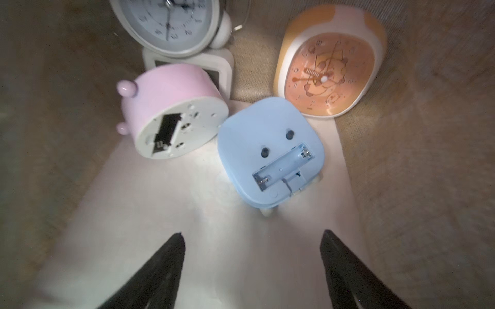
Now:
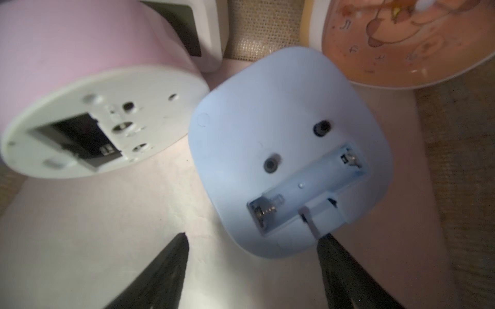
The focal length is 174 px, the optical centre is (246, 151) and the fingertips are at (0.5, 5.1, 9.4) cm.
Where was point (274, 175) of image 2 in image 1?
[266, 158]
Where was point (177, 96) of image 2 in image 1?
[214, 115]
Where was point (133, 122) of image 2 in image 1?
[191, 124]
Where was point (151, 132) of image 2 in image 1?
[193, 134]
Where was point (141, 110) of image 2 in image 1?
[198, 118]
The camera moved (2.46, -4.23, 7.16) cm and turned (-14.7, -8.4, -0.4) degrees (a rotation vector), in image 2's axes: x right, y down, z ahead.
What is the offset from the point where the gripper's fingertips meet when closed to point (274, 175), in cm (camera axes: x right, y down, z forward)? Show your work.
In image 1: (266, 158)
Lens distortion: small
Without the rotation = (266, 158) rotated by (14.7, 8.4, 0.4) degrees = (294, 112)
Parallax in y = 112 - 175 = -63 px
Pixels from centre = 112 - 151 = -39 px
Depth = (focal length * move down - pixels from centre * move ahead) / parallax = (174 * (-4.23) - (-39) * 7.16) / (-63) = (-736.02 - (-279.24)) / (-63) = -456.78 / (-63) = 7.3 cm
Right of the camera = (x - centre x) * depth / focal length = (274 - 246) * 7.3 / 174 = 1.2 cm
Down from the camera = (y - centre y) * depth / focal length = (175 - 151) * 7.3 / 174 = 1.0 cm
Offset = (right, down, depth) - fingertips = (1.2, 1.0, 7.3) - (0.5, 5.1, 9.4) = (0.7, -4.1, -2.1) cm
Would closing now pinch that exact spot? no
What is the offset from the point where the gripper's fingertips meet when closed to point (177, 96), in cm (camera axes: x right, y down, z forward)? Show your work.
In image 1: (214, 115)
Lens distortion: small
Without the rotation = (214, 115) rotated by (14.7, 8.4, 0.4) degrees = (239, 66)
Parallax in x = 239 - 177 = 62 px
Pixels from centre = 239 - 246 = -7 px
Depth = (focal length * move right - pixels from centre * move ahead) / parallax = (174 * 2.46 - (-7) * 7.16) / 62 = (428.04 - (-50.12)) / 62 = 478.16 / 62 = 7.7 cm
Right of the camera ≈ -3.1 cm
Down from the camera ≈ -2.2 cm
Offset = (right, down, depth) - fingertips = (-3.1, -2.2, 7.7) - (0.5, 5.1, 9.4) = (-3.6, -7.3, -1.7) cm
Would closing now pinch that exact spot? no
